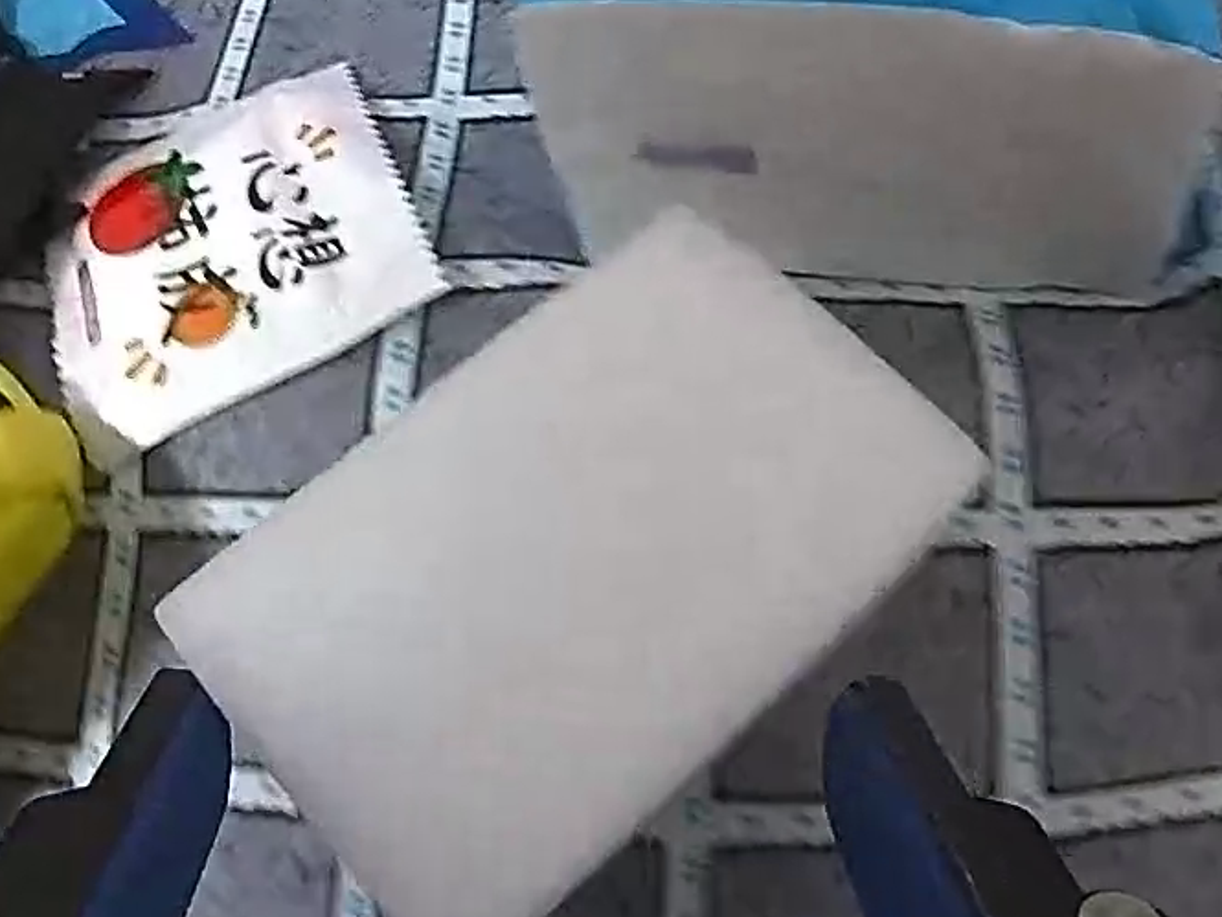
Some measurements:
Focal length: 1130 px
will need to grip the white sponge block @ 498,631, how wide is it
50mm
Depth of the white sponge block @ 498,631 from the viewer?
114mm
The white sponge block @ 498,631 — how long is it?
79mm
